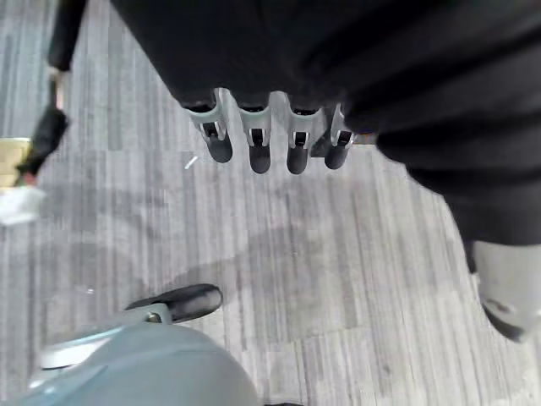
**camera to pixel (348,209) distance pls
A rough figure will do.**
0.68m

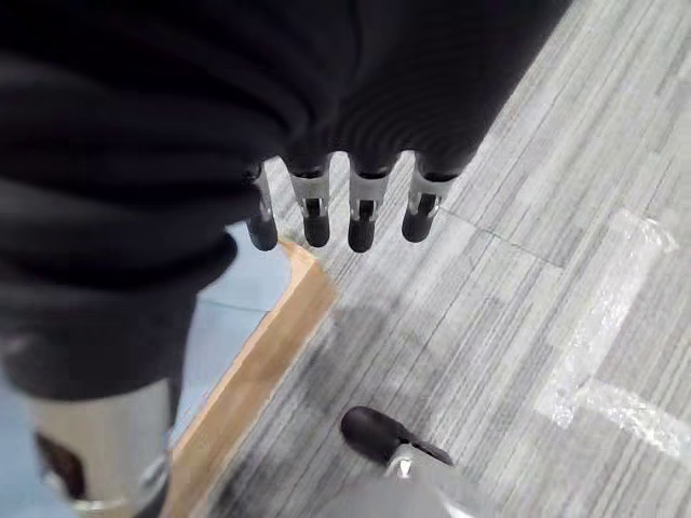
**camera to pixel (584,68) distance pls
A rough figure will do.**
0.66m

